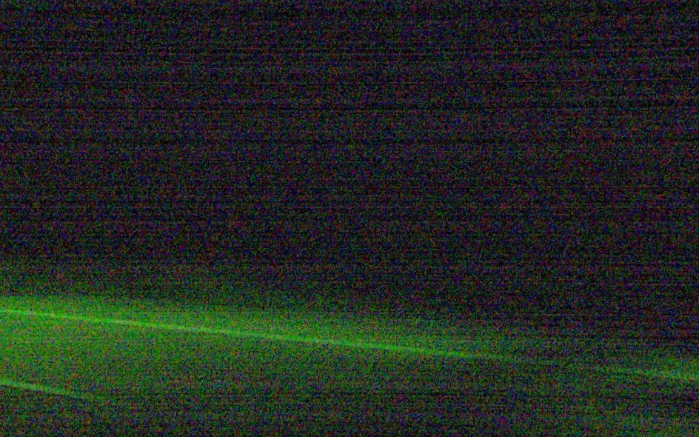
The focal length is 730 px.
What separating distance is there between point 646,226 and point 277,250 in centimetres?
820

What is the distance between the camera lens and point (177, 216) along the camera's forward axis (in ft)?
66.9

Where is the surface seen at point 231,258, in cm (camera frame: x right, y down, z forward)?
(-298, 97, 1808)

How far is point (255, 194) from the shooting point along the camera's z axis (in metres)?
19.8

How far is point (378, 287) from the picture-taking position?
48.1ft

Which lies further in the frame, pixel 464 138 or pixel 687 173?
pixel 464 138

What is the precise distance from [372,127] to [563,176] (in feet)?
31.1

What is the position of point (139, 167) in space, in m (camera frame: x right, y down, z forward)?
(-7.40, -1.75, 25.02)

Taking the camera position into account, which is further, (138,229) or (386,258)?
(138,229)

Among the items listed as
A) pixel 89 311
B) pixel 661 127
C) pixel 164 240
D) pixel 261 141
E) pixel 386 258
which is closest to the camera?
pixel 89 311

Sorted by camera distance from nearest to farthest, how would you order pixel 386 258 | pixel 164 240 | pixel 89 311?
pixel 89 311, pixel 386 258, pixel 164 240

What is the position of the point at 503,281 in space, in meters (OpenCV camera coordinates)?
(2.71, 1.07, 13.19)

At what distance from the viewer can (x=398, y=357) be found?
334 inches

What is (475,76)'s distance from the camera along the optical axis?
929 inches

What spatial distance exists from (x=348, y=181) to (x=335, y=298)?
5560 mm

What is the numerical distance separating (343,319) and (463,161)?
25.9 ft

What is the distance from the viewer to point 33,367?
295 inches

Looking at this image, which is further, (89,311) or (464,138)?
(464,138)

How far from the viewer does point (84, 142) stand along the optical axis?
95.2 feet

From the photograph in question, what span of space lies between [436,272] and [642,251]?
3.80 metres

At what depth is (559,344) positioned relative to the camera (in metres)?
9.67

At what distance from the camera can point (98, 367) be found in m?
7.57

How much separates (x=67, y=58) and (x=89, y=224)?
43.5 ft
